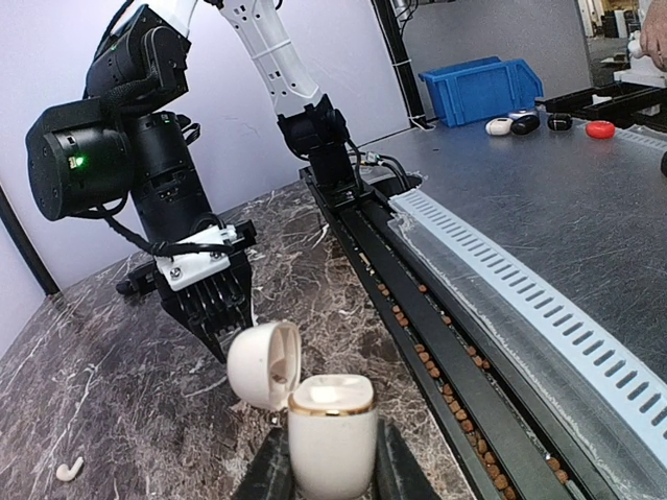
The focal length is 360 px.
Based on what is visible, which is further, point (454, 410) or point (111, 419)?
point (111, 419)

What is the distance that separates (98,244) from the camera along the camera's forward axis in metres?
0.743

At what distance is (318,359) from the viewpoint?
267 mm

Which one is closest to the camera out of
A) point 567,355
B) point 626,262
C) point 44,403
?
point 567,355

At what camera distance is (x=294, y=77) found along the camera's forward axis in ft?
1.460

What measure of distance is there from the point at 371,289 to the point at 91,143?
0.254 m

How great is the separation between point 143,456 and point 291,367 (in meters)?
0.222

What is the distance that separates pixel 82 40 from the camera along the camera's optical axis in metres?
0.549

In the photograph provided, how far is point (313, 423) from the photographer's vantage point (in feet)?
0.235

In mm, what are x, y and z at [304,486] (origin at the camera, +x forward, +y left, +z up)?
(71, 7, -55)

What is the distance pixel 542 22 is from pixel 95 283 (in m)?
1.472

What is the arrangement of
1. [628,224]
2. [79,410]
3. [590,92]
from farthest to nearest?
[590,92]
[79,410]
[628,224]

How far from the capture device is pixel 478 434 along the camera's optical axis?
0.572 ft

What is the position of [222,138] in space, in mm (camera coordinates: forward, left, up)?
(715, 235, 239)

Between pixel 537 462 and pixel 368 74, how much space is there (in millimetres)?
762

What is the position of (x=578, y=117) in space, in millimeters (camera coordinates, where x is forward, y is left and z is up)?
(518, -449, 242)

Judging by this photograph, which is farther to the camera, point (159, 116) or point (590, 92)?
point (590, 92)

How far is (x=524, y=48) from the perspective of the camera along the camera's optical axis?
0.915 m

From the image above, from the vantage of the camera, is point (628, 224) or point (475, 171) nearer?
point (628, 224)

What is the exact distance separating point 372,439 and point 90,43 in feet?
2.855

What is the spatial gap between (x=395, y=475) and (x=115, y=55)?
0.983ft

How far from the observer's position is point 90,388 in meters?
0.315

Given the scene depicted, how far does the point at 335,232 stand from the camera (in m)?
0.444
